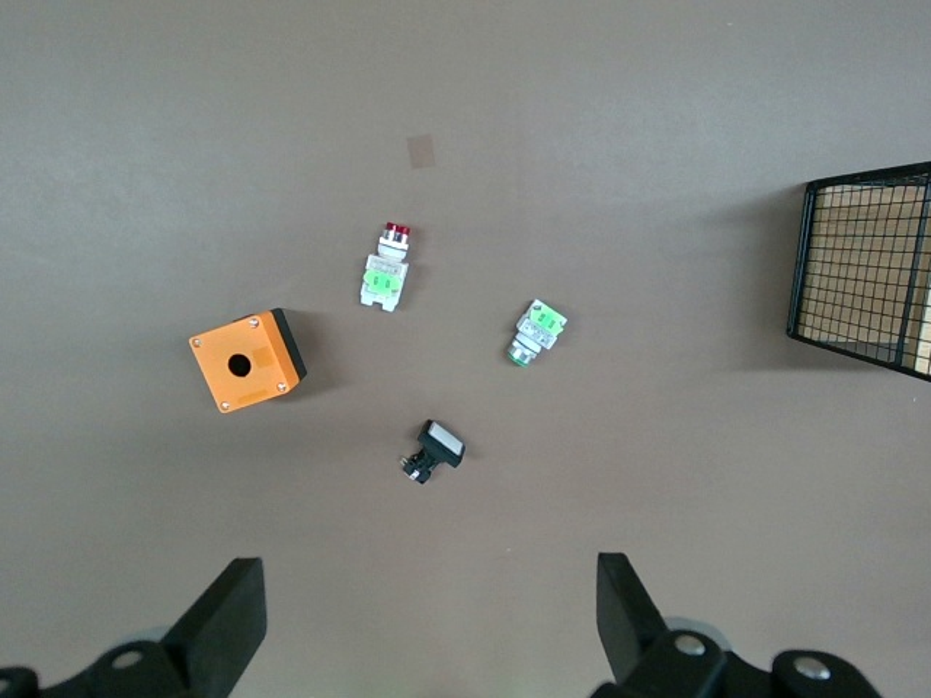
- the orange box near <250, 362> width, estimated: 8.8 cm
